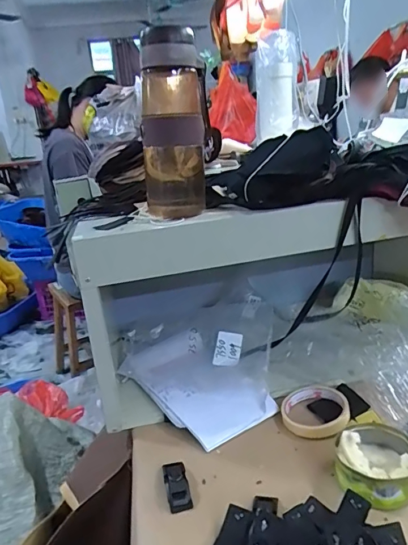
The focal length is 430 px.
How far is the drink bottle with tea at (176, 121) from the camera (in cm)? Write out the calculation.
Edge pixels: (171, 24), (174, 219)
Actual span ≈ 25.4 cm
Apparent span = sqrt((174 - 171)^2 + (219 - 24)^2) = 195 px
Distance = focal length * actual span / apparent span = 430 * 25.4 / 195 = 56.0 cm
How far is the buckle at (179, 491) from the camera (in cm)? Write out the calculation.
Edge pixels: (172, 463), (182, 511)
Actual span ≈ 5.6 cm
Apparent span = sqrt((182 - 172)^2 + (511 - 463)^2) = 49 px
Distance = focal length * actual span / apparent span = 430 * 5.6 / 49 = 49.1 cm
